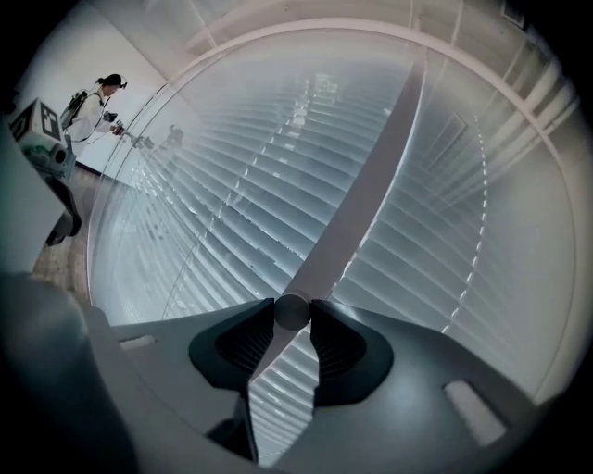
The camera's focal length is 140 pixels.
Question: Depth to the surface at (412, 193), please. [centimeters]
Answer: 13.3 centimeters

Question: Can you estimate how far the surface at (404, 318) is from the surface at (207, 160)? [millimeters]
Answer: 394 millimeters

